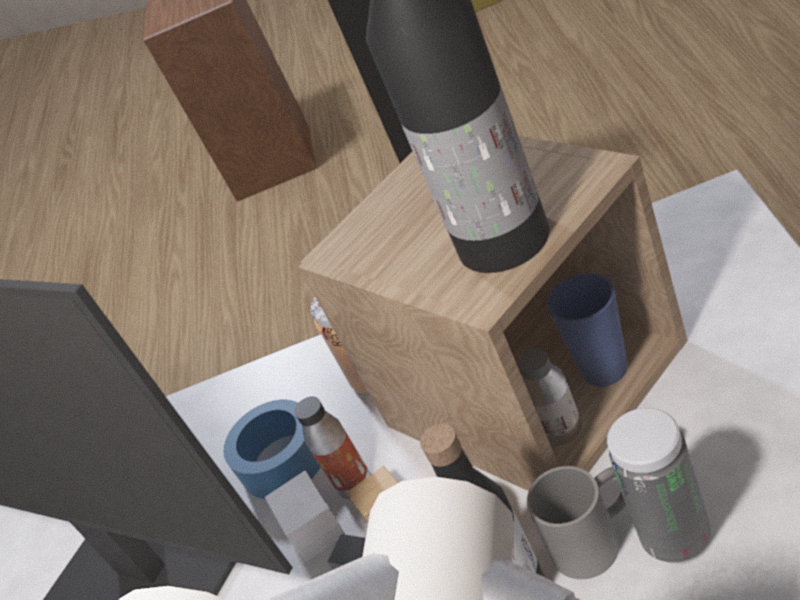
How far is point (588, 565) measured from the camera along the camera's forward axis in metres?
0.962

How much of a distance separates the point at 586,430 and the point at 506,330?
192mm

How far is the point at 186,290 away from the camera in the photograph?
2.912m

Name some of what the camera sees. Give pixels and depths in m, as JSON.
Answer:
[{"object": "bottle", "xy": [331, 445], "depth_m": 1.097}]

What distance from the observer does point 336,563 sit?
104.9 centimetres

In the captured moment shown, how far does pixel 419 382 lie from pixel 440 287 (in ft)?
0.469

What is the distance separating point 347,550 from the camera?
1.056m

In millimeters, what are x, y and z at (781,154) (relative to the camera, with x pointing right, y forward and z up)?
(881, 2438, 336)

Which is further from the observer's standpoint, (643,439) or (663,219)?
(663,219)

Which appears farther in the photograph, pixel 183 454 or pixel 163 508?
pixel 163 508

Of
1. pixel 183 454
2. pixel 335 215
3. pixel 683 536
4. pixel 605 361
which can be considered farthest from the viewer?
pixel 335 215

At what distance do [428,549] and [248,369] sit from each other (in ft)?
2.785

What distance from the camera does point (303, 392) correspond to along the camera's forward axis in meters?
1.306

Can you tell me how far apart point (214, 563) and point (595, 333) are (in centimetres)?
47.6

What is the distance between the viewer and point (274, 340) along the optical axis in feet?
8.562

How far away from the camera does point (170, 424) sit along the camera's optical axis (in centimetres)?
80.7

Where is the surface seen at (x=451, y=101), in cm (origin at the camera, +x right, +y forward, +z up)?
(4.0, 82.5, 15.5)

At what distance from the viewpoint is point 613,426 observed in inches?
35.47
